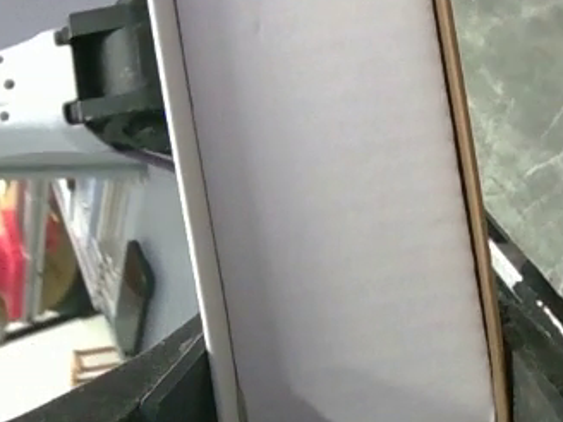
1. How far off is the spot at (486, 362) from whoever took this picture?
A. 21.6 cm B. 5.6 cm C. 11.0 cm
C. 11.0 cm
2. Find the real distance, not the image one, between the spot at (556, 234) and the spot at (258, 385).
A. 15.3 cm B. 25.1 cm C. 41.3 cm
B. 25.1 cm
3. Along the viewing direction, how far away is the spot at (167, 285)?
A. 123.3 cm B. 81.2 cm C. 35.2 cm D. 53.4 cm
B. 81.2 cm
4. Camera-wise, the spot at (150, 119) or the spot at (556, 234), which is closer?
A. the spot at (556, 234) B. the spot at (150, 119)
A. the spot at (556, 234)
5. What's the depth of the spot at (345, 134) in this frame?
A. 10.8 cm B. 18.7 cm C. 3.6 cm D. 6.3 cm
A. 10.8 cm
